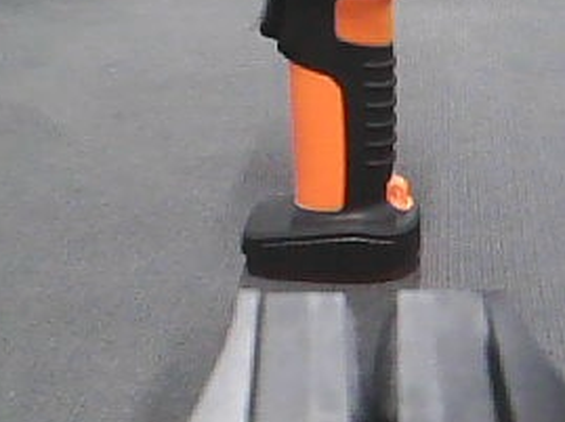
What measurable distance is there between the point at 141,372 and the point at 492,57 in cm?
39.2

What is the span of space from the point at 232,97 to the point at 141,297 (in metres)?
0.230

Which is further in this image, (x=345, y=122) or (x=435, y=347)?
(x=345, y=122)

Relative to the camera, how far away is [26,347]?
0.425 meters

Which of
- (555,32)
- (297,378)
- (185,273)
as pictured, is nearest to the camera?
(297,378)

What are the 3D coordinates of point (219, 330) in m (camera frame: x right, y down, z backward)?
(-0.024, 0.047, -0.426)

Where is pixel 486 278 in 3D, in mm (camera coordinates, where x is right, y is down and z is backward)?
(88, 29, -449)

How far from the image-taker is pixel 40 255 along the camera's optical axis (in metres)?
0.489

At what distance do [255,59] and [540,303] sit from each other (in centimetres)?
34.4

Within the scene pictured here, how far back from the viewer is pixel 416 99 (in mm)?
642

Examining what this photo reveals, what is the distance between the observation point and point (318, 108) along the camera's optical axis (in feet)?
1.402

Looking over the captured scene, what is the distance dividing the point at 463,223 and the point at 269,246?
0.101 metres

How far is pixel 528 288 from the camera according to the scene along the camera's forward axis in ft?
1.445

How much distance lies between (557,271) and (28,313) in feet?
0.733

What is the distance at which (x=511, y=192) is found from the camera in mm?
522

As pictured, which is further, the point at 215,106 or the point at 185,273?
the point at 215,106

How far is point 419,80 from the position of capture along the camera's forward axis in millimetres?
667

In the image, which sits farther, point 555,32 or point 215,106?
point 555,32

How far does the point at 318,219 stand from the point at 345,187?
18 mm

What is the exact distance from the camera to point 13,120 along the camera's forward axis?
63.7cm

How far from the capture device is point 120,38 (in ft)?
2.525

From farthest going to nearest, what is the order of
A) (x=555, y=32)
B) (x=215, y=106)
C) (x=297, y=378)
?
(x=555, y=32)
(x=215, y=106)
(x=297, y=378)

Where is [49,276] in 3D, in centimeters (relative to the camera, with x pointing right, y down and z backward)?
(-10.1, 2.8, -47.4)
